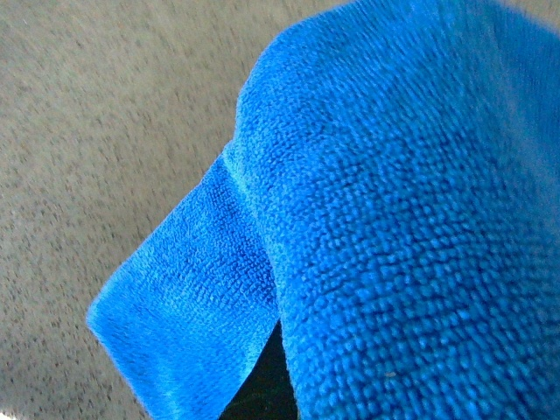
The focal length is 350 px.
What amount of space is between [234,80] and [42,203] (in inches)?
6.08

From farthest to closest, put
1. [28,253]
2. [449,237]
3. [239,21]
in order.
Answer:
[239,21] → [28,253] → [449,237]

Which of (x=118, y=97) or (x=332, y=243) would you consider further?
(x=118, y=97)

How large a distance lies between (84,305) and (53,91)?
6.57 inches

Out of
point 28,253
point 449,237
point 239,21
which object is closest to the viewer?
point 449,237

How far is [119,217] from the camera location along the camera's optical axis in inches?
8.64

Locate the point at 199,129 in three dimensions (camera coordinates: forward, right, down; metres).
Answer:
(0.227, -0.052, -0.056)

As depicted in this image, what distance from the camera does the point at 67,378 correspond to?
0.197m

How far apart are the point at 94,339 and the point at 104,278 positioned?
3.5 cm

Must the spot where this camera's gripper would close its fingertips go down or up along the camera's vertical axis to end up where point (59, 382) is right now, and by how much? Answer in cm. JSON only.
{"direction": "down", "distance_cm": 7.4}

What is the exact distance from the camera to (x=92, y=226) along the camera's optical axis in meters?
0.222

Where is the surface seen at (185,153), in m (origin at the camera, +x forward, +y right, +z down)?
(0.224, -0.061, -0.039)

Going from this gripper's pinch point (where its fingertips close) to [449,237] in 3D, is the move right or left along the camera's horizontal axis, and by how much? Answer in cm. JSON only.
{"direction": "right", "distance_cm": 2.1}

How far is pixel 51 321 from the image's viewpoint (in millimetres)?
209

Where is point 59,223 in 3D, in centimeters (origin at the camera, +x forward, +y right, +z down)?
(22.7, -14.5, 0.6)

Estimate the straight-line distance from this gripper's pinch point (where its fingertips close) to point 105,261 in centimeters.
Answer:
16.1

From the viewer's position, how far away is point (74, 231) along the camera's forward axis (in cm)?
22.3

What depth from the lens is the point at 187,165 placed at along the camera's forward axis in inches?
8.70

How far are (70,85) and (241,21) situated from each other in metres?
0.137

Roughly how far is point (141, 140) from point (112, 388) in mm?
152

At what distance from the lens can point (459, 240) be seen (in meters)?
0.060

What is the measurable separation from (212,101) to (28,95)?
15.3 cm

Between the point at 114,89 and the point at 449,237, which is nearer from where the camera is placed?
the point at 449,237

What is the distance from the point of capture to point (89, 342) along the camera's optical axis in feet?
0.656

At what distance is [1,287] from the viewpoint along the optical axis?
0.222m

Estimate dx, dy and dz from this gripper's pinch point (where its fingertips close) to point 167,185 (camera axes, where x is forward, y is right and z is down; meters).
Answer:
(0.119, -0.079, -0.041)

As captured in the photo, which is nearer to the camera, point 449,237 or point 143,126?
point 449,237
